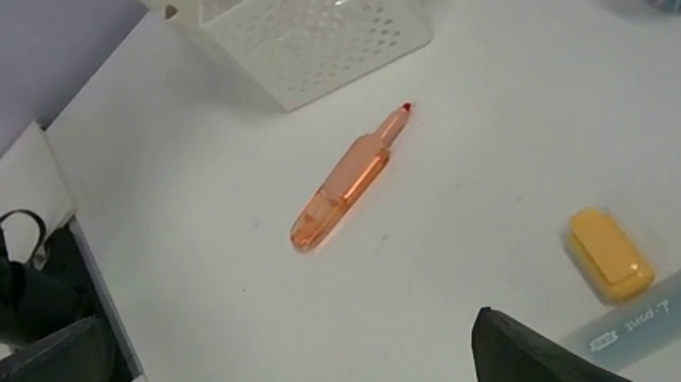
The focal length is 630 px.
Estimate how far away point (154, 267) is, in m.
0.491
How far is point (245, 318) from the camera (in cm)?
41.9
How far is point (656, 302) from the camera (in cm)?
27.4
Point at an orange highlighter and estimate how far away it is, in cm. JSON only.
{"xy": [368, 154], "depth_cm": 40.1}
